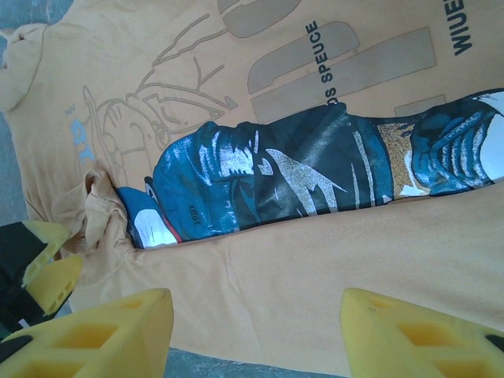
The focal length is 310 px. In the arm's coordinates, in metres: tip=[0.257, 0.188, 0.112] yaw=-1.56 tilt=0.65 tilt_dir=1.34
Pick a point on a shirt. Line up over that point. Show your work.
Shirt: at (315, 276)
Spot straight below the gripper: (361, 207)
Offset right in the image ~ -0.024 m
Offset up in the image ~ -0.053 m
Image right, in the arm's axes = (cos(yaw), sin(yaw)) = (cos(-1.56), sin(-1.56)) = (0.011, -1.000)
Image up, in the arm's axes = (-sin(yaw), cos(yaw)) = (1.000, 0.011)
Move = offset right * image right + offset up * image up = -0.024 * (0.011, -1.000) + (-0.053) * (1.000, 0.011) = (-0.053, 0.023) m
Goal = tip + move = (0.257, 0.188) + (-0.053, 0.023) = (0.204, 0.211) m
Distance to move = sqrt((-0.053)**2 + 0.023**2) = 0.058 m
Lined up already (within 0.02 m)? 0.058 >= 0.02, so no
